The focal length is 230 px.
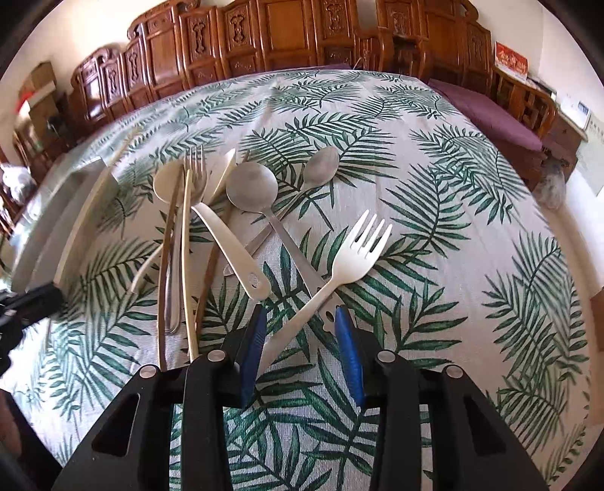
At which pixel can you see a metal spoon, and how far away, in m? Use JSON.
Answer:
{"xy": [257, 193], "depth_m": 0.183}

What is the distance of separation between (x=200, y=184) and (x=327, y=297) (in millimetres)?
153

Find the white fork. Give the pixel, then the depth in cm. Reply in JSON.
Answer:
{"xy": [340, 264], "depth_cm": 14.5}

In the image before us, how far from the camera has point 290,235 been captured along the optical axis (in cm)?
16.5

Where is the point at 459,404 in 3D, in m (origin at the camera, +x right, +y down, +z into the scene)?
(0.050, 0.047, 0.049)

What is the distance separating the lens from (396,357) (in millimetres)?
77

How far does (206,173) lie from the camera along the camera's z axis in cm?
20.5

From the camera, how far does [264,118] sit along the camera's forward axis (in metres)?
0.282

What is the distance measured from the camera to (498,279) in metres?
0.129

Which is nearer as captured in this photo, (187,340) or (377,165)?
(187,340)

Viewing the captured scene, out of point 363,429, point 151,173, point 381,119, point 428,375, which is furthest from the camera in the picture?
point 381,119

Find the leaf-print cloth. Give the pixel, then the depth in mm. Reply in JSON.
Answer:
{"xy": [453, 227], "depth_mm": 158}

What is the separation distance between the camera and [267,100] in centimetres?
32.6

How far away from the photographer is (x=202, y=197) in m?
0.187

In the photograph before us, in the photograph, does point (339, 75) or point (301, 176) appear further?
point (339, 75)

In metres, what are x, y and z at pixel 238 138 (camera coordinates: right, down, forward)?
(-0.077, -0.144, 0.256)

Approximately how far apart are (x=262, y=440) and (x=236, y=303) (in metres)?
0.085

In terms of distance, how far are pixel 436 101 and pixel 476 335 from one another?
435 millimetres

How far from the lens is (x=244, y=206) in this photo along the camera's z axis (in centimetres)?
18.0

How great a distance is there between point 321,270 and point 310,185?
8.2 cm
